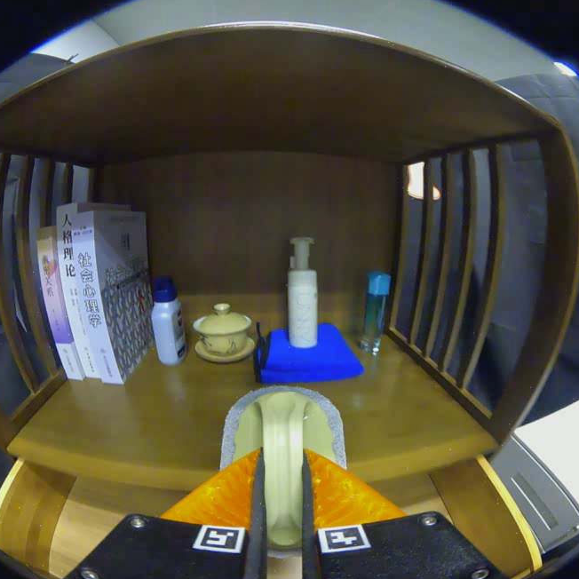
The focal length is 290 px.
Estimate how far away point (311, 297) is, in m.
0.407
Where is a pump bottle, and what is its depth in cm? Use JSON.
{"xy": [302, 299], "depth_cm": 40.4}
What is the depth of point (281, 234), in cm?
44.4
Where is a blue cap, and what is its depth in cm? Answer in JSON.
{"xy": [164, 288], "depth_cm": 35.0}
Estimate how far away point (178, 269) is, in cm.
44.6
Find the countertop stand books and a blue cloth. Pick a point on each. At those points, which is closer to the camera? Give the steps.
Countertop stand books: pixel (96, 291), depth ≈ 28.0 cm
Blue cloth: pixel (328, 360), depth ≈ 37.4 cm
Depths: 28.0 < 37.4
Closer: countertop stand books
